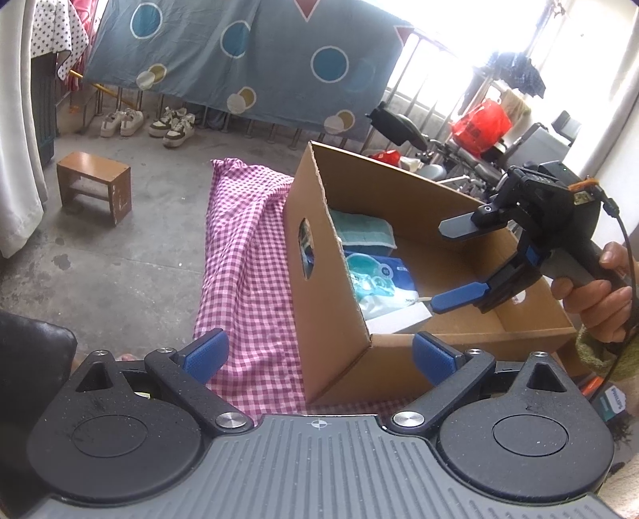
Tell me how far into the scene pixel (430,87) sits, measured from the camera. A rough figure will do. Spell it out. Answer: one hundred fifty-two centimetres
Tell me how far into the scene pixel (251,96) sits, measured from the camera. A rough figure will do. Spell it out. Answer: one hundred forty-two centimetres
Tell me how far into the scene pixel (532,320) sits, measured from the camera. A rough figure will do. Spell it out. Answer: thirty-eight centimetres
Tell me how far into the scene pixel (437,405) sits, measured from the camera. A rough figure will do. Spell it out. Answer: seven centimetres
Tell me how far into the scene pixel (146,341) sits, measured from the camera. A rough figure will do. Spell it out. Answer: sixty-five centimetres
